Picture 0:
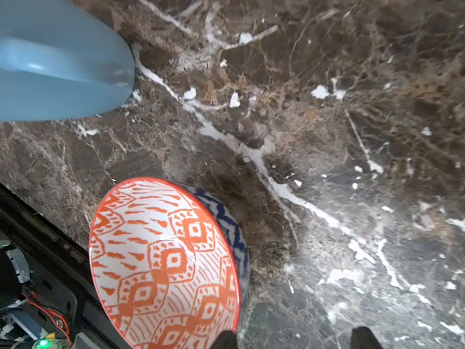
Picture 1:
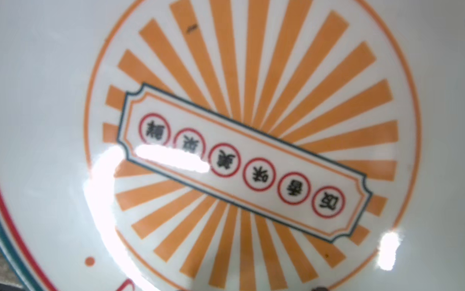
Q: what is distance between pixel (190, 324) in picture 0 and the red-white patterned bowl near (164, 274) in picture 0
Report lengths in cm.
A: Approx. 4.2 cm.
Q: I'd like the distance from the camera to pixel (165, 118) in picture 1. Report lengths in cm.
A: Approx. 9.8 cm.
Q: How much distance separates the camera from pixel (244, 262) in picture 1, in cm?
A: Approx. 10.5 cm.
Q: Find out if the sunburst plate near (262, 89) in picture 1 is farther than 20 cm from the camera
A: Nope.
